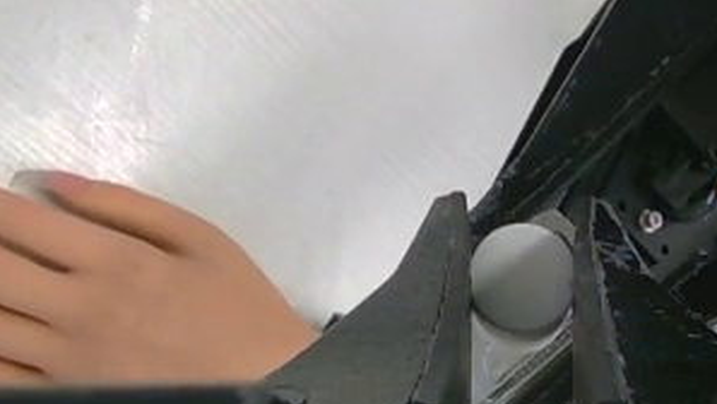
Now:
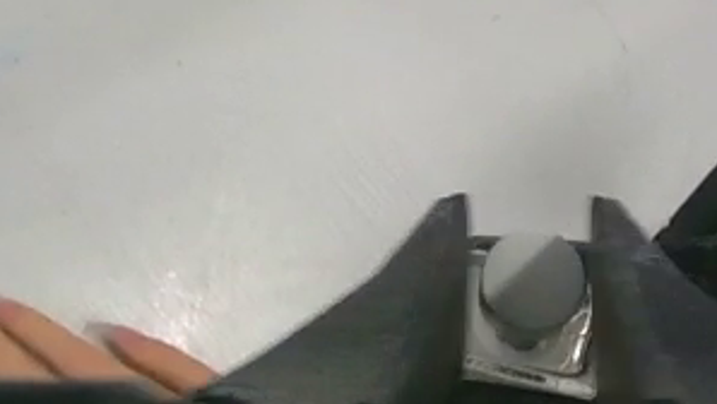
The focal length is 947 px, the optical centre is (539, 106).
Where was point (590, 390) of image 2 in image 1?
moved
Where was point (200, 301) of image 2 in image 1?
[144, 130]
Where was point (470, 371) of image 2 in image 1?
moved
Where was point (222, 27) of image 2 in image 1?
out of view
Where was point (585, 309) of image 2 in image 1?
moved
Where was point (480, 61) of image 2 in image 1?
out of view
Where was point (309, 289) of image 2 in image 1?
[264, 101]
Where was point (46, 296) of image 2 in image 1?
out of view
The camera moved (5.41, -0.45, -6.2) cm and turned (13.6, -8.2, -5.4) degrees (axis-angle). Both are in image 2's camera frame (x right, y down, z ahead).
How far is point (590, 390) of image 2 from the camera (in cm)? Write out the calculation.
Match in image 1: it moved, so can't triangulate
Depth by eye ~ 16.0 cm
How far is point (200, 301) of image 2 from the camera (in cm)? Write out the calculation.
Match in image 1: (144, 130)
Lens distortion: small
With the camera's turn undone = (144, 130) rotated by (-13.6, 8.2, 5.4) degrees = (275, 323)
Shift in x = 275 - 200 = 75 px
Pixels from centre = 275 - 539 = -264 px
Depth = (focal length * move right - pixels from centre * move ahead) / shift = (947 * 5.41 - (-264) * (-6.2)) / 75 = (5123.27 - 1636.8) / 75 = 3486.47 / 75 = 46.5 cm
